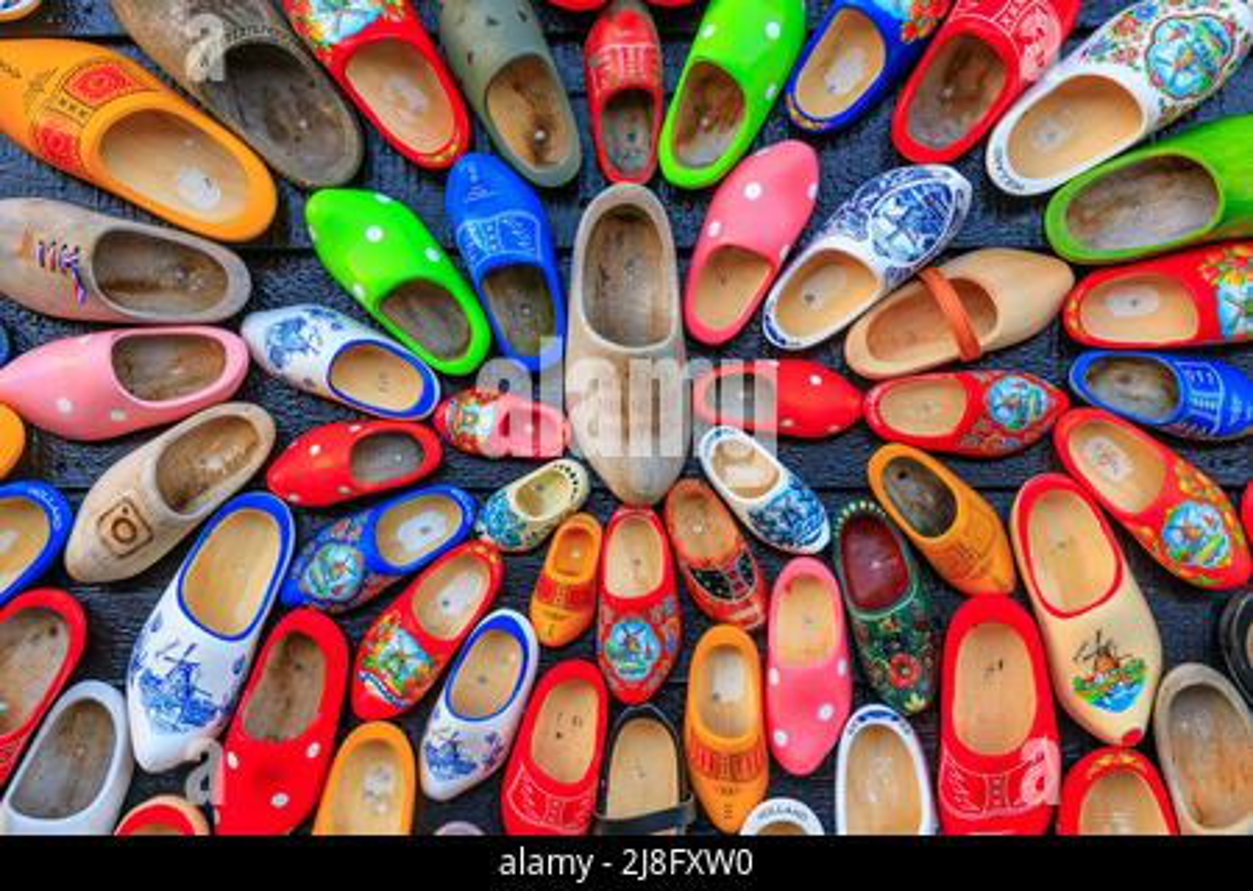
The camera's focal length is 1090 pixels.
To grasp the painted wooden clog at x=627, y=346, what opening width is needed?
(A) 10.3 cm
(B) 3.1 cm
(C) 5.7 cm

A

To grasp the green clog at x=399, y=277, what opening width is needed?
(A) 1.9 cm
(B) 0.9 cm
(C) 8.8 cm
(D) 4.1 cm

C

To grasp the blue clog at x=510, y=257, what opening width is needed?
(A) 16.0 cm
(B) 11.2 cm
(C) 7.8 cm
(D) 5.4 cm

C

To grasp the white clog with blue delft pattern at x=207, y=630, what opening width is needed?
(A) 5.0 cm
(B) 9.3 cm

B

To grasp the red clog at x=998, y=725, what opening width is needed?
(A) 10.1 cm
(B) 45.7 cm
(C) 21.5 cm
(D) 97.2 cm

A

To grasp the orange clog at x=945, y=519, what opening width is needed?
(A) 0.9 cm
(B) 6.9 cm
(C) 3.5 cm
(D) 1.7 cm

B

